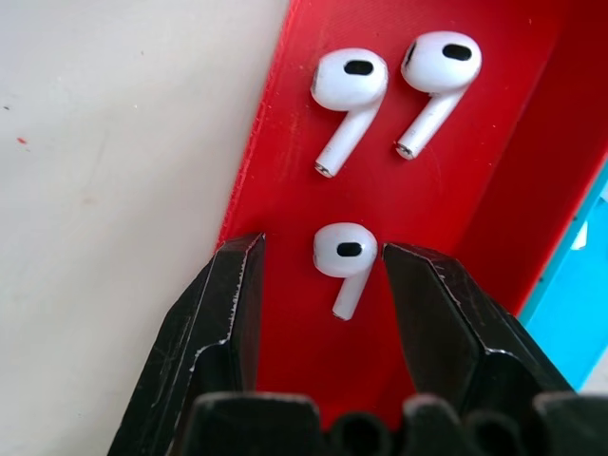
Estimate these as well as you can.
sensor-to-pixel (73, 323) distance:
109 mm
sensor-to-pixel (334, 295) distance:
111 mm
straight-line distance the tray near (475, 181) to pixel (193, 207):
81 mm
measured depth of the tray near (475, 181):
108 mm
the single earbud near (345, 262) distance to camera:
99 mm
camera-to-pixel (352, 238) distance:
98 mm
range to pixel (343, 108):
93 mm
pixel (193, 207) distance to camera:
104 mm
